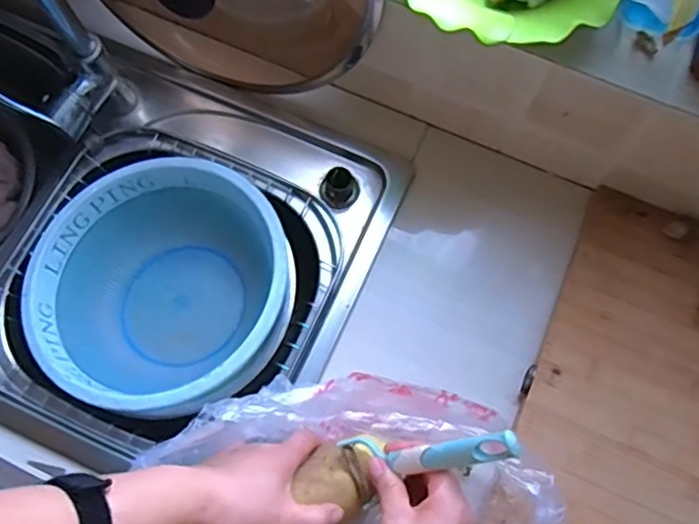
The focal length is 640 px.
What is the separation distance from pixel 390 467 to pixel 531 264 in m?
0.282

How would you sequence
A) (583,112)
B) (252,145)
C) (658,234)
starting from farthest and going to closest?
(252,145), (658,234), (583,112)

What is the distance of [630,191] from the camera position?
2.106 feet

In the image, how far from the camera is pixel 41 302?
598mm

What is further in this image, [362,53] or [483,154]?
[483,154]

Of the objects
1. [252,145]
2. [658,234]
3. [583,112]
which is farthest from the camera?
[252,145]

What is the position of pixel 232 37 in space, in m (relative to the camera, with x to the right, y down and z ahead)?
(-0.128, -0.246, 0.697)

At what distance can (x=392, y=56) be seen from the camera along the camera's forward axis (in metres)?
0.609

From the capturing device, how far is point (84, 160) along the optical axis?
66.8 cm

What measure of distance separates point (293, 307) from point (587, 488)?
31.5cm

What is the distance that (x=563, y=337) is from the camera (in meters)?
0.609

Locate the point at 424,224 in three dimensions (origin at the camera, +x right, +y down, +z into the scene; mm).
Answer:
(78, -39, 663)

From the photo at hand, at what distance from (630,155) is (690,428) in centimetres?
25.6

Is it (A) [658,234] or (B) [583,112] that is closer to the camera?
(B) [583,112]

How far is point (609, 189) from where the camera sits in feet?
2.133

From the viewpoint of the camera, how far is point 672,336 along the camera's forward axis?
0.600 m

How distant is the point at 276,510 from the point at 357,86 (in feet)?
1.351

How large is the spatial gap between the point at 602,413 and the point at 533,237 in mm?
193

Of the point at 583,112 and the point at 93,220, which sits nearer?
the point at 583,112

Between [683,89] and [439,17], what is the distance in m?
0.212

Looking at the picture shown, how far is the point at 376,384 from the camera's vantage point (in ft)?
1.710

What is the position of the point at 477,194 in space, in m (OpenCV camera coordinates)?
(0.137, -0.072, 0.683)

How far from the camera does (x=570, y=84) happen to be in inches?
21.47
